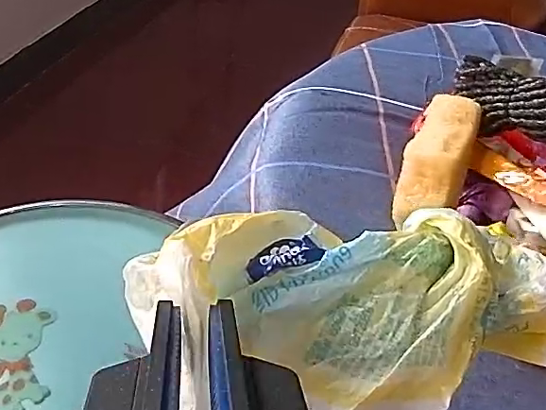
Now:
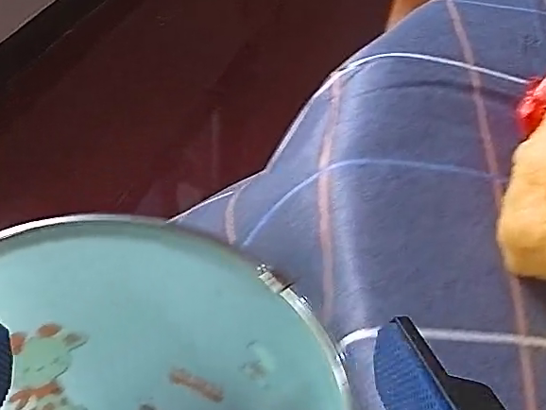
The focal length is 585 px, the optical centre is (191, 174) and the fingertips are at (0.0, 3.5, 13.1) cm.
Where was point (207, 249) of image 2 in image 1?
[160, 226]
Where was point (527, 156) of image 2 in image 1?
[414, 152]
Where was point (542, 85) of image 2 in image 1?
[432, 102]
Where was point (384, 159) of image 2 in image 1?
[301, 161]
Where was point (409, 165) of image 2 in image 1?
[322, 167]
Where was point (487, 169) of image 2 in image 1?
[386, 171]
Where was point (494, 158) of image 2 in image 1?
[392, 162]
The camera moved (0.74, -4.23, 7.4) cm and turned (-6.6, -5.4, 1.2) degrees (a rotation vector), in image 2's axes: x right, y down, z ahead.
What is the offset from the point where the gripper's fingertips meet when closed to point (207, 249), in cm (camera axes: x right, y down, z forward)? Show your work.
In image 1: (160, 226)
Lens distortion: small
Corrected for the turn = (160, 226) rotated by (6.6, 5.4, -1.2) degrees = (216, 158)
Shift in y = 158 - 249 = -91 px
Pixels from centre = 158 - 174 = -16 px
Depth = (focal length * move down - pixels from centre * move ahead) / shift = (585 * (-4.23) - (-16) * 7.4) / (-91) = (-2474.55 - (-118.4)) / (-91) = -2356.15 / (-91) = 25.9 cm
Right of the camera = (x - centre x) * depth / focal length = (207 - 191) * 25.9 / 585 = 0.7 cm
Down from the camera = (y - centre y) * depth / focal length = (249 - 174) * 25.9 / 585 = 3.3 cm
From the fingertips = (right, down, depth) - fingertips = (0.7, 3.3, 25.9) - (0.0, 3.5, 13.1) = (0.7, -0.2, 12.8) cm
Between the fingers? no
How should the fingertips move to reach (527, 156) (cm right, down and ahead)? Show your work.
In image 1: (414, 152)
Lens distortion: significant, but it mostly cancels in the depth
Corrected for the turn = (414, 152) rotated by (6.6, 5.4, -1.2) degrees = (482, 76)
Shift in y = 76 - 156 = -80 px
Pixels from centre = 76 - 174 = -98 px
Depth = (focal length * move down - pixels from centre * move ahead) / shift = (585 * (-4.23) - (-98) * 7.4) / (-80) = (-2474.55 - (-725.2)) / (-80) = -1749.35 / (-80) = 21.9 cm
Right of the camera ~ 14.3 cm
Down from the camera ~ -0.8 cm
From the fingertips = (right, down, depth) - fingertips = (14.3, -0.8, 21.9) - (0.0, 3.5, 13.1) = (14.3, -4.3, 8.8) cm
Between the fingers? no
